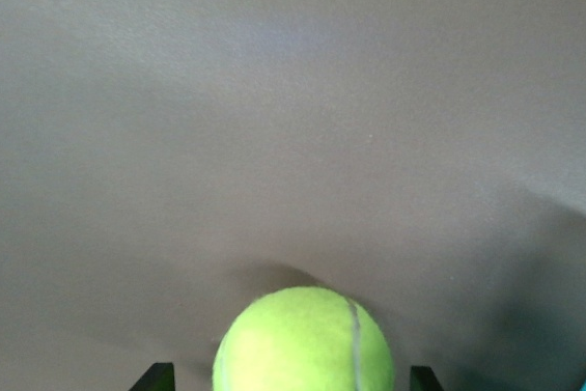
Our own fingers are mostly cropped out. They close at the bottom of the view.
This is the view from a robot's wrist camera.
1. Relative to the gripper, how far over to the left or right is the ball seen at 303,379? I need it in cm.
right: 0.5 cm
